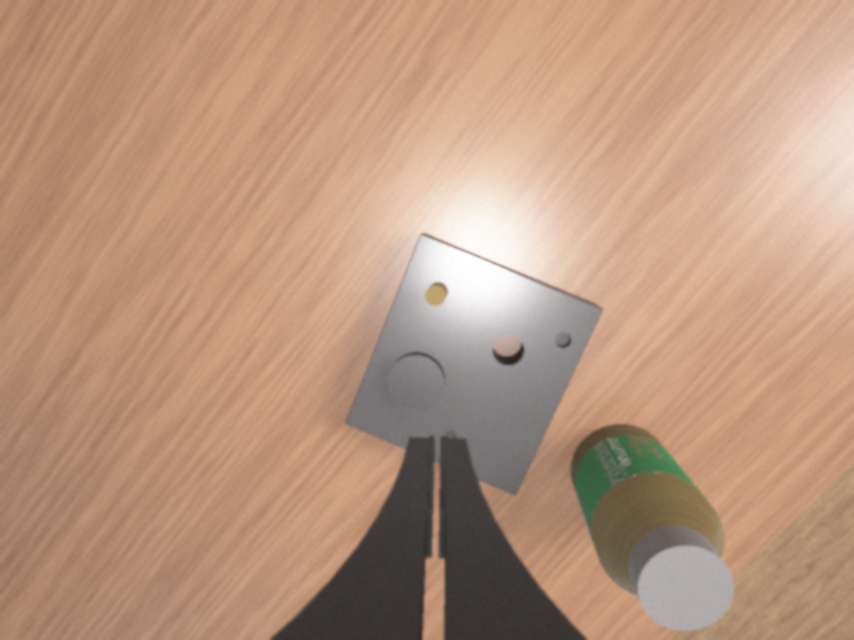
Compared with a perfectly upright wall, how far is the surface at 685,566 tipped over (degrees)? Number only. 90
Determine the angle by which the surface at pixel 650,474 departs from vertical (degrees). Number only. 0
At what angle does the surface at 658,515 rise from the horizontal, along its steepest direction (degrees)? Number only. 61
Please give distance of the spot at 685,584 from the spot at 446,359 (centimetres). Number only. 12
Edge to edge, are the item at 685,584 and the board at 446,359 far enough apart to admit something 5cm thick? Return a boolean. False
